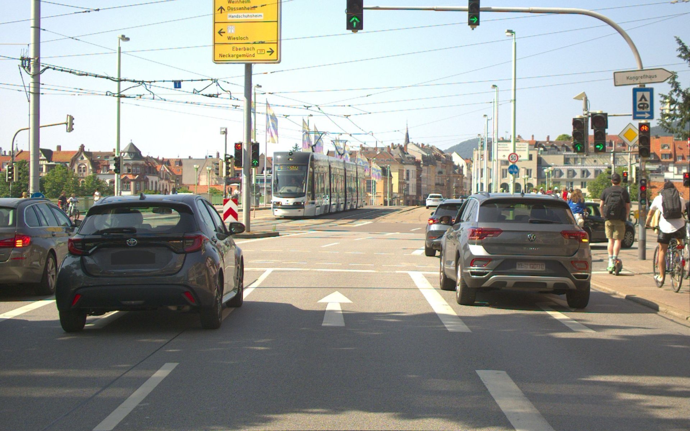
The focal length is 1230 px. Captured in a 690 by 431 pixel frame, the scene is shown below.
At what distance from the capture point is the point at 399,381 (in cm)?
980

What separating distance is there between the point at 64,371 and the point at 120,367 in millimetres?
481

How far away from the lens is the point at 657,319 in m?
15.5

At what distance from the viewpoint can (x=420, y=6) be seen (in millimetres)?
28640

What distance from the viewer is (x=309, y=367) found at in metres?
10.6

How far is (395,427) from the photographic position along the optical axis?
7.96m

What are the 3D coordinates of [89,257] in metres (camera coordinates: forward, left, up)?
(12.53, 2.58, -0.47)

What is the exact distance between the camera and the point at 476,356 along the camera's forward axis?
1143 cm

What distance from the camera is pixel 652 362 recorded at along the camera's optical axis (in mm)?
11492

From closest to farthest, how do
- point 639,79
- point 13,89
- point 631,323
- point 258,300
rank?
point 631,323 < point 258,300 < point 13,89 < point 639,79

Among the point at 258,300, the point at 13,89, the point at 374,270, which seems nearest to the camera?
the point at 258,300

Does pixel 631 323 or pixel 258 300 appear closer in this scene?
pixel 631 323

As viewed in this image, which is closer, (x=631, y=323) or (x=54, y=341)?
(x=54, y=341)

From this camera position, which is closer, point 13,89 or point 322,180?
point 13,89

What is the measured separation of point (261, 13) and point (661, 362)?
31.6 meters

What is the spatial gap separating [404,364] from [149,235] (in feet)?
11.0

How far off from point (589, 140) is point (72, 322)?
59.3 feet

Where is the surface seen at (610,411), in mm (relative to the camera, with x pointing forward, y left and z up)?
(8786, -1912, -1419)

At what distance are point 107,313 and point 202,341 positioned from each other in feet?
3.63

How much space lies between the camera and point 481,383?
32.3 feet

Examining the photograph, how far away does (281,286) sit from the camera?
1917 centimetres

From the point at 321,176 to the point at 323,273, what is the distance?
43983 mm

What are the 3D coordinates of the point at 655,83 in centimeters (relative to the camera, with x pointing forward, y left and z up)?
(2846, -723, 293)
